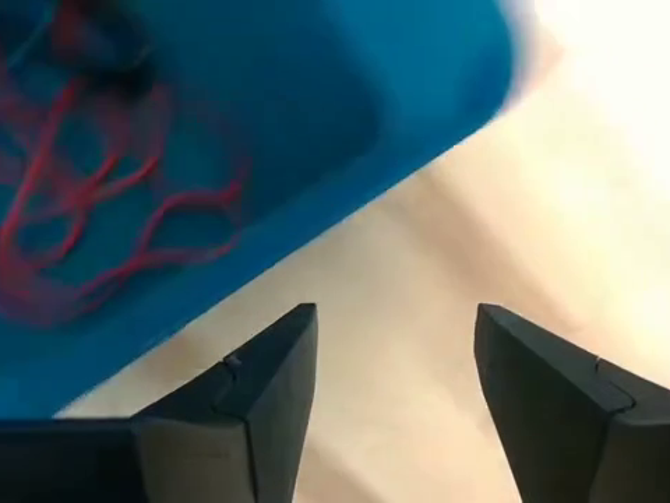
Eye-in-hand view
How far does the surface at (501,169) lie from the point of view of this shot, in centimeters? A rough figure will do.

Around 17 cm

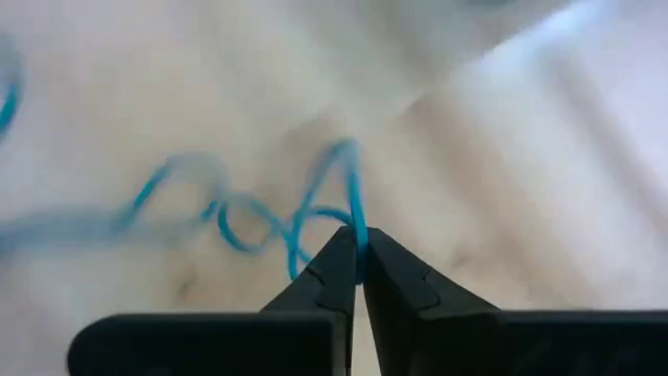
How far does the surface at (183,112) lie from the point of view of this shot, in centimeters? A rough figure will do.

Around 14 cm

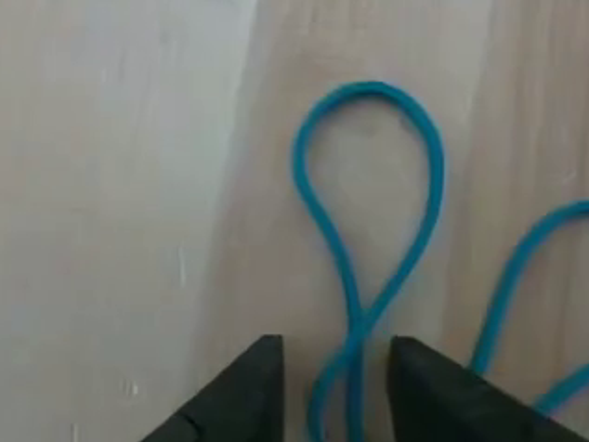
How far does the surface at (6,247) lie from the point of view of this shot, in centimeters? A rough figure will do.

Around 10 cm

